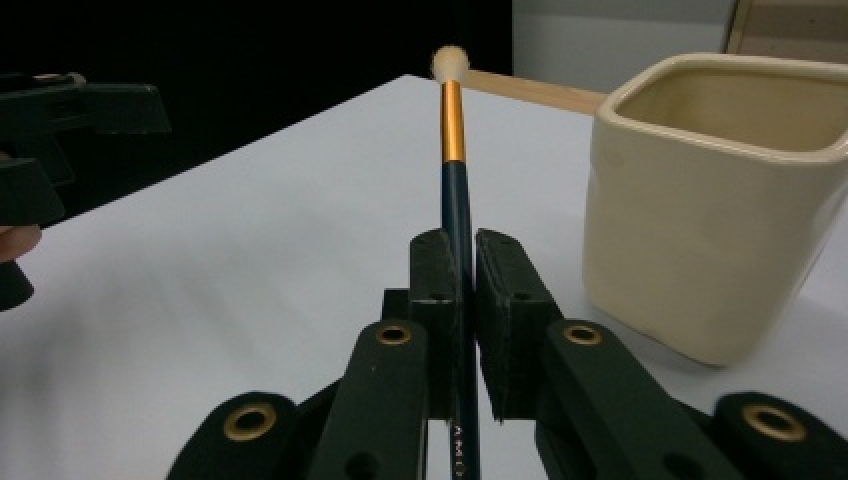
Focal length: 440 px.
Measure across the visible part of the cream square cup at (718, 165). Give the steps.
Physical size: about 13.1 cm
Edges: (704, 362), (727, 55)
Size in the image = sqrt((727 - 704)^2 + (362 - 55)^2) = 308 px
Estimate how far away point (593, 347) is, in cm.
6.6
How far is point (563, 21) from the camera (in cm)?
143.9
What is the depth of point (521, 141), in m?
0.389
